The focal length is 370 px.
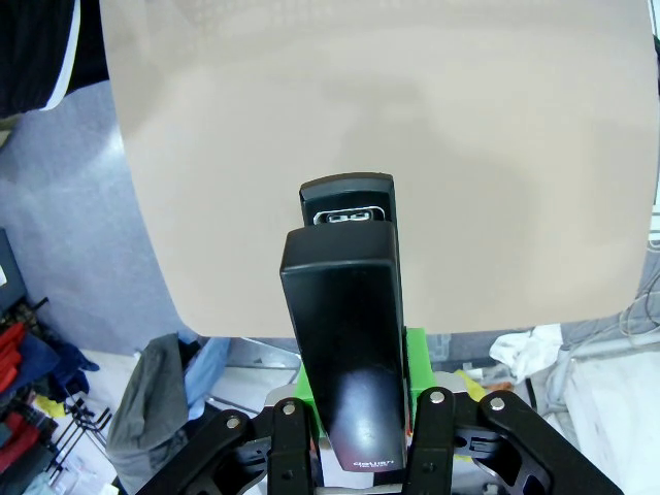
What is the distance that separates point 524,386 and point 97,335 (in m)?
2.384

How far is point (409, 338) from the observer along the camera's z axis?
0.444 ft

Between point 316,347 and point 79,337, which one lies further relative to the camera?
point 79,337

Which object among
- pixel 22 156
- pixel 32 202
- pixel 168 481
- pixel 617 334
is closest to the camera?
pixel 168 481

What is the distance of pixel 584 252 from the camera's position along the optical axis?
0.344m

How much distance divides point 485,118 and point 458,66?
5.4 cm

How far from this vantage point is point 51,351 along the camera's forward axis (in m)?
1.912

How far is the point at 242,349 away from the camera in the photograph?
173.0cm

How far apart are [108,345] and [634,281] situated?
246.5cm

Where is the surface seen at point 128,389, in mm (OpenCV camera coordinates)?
(-863, 583, 1368)

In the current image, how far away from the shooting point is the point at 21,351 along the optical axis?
1.785 m

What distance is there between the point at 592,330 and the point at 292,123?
1594 mm

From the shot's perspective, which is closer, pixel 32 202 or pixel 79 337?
pixel 32 202

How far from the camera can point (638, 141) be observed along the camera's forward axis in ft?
0.915

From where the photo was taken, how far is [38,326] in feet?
6.911

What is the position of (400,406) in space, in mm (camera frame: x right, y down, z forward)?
(22, 47, 108)

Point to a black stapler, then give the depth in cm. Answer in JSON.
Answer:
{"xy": [350, 361], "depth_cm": 9.9}

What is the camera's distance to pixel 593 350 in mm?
1326
